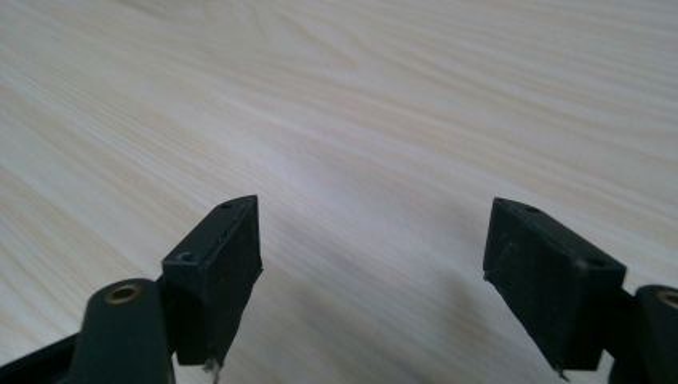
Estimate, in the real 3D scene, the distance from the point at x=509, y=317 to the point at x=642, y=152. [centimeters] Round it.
10 cm

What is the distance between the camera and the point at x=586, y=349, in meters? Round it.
0.07 m

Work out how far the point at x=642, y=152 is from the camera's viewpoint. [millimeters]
142 mm

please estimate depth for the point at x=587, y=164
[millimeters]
140 mm

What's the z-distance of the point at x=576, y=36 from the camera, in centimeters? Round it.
18 cm

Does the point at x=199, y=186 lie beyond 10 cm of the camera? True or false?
True

